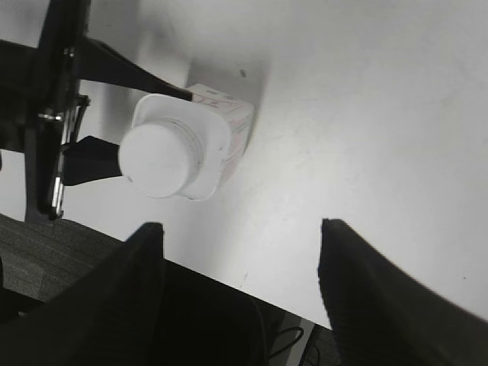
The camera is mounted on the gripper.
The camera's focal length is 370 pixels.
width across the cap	1.6 inches
